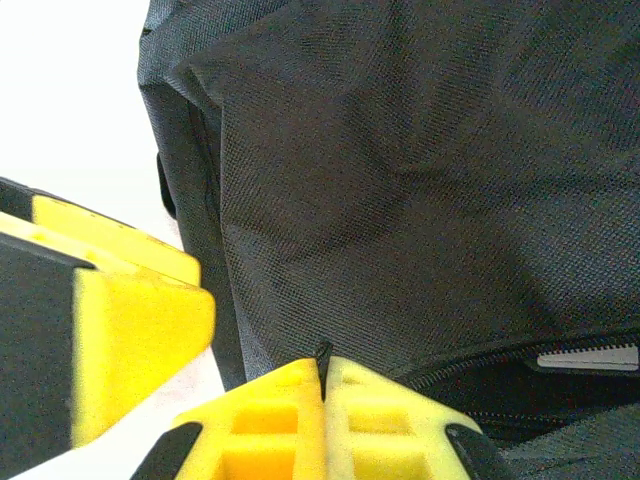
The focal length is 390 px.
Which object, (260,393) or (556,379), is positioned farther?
(556,379)

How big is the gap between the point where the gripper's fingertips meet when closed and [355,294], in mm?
55

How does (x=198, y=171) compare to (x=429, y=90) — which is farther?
(x=198, y=171)

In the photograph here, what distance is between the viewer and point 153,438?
237 millimetres

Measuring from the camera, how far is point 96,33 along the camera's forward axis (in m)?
0.282

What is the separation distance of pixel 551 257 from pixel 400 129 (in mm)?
66

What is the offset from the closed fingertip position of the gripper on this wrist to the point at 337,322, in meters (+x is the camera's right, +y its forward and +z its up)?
(0.006, 0.052, 0.003)

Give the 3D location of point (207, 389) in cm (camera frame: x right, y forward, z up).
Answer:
(-6.5, 23.3, -9.0)

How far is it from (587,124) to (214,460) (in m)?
0.136

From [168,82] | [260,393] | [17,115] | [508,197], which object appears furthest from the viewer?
[17,115]

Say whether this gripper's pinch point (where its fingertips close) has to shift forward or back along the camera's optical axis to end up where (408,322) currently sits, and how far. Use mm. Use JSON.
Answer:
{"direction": "forward", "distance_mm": 46}

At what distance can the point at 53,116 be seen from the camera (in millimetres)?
284

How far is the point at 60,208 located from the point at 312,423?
4.78 inches

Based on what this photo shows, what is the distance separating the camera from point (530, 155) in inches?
4.93

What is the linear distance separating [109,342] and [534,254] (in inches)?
4.79

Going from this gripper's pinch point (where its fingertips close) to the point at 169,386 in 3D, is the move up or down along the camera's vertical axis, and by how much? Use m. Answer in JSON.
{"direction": "down", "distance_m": 0.057}

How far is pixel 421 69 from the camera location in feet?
0.451

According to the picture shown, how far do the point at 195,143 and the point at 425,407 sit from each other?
0.168 metres

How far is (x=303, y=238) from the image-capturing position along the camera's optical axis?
14.9 centimetres

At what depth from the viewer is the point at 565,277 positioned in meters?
0.120

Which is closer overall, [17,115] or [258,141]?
[258,141]

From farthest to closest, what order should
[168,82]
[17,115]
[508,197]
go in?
[17,115]
[168,82]
[508,197]

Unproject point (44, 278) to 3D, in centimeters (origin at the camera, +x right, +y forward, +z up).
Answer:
(-4.8, 6.9, -0.7)

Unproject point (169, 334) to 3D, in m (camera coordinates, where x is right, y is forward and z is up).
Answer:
(-0.034, 0.091, -0.022)

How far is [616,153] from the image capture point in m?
0.118

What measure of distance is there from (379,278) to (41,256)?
0.105 metres

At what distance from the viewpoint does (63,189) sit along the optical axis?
27.3 cm
